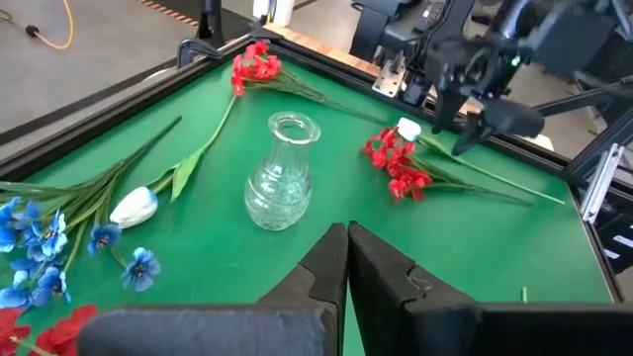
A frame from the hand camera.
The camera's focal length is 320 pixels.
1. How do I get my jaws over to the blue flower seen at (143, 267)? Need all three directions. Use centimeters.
16.6 cm to the left, then 11.2 cm down, then 14.1 cm forward.
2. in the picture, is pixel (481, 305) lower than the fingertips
Yes.
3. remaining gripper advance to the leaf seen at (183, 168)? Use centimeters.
27.2 cm.
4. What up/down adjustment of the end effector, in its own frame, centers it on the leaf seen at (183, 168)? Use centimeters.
6.2 cm down.
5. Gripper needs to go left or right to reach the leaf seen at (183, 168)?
Left.
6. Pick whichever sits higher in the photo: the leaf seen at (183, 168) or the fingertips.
The leaf seen at (183, 168).
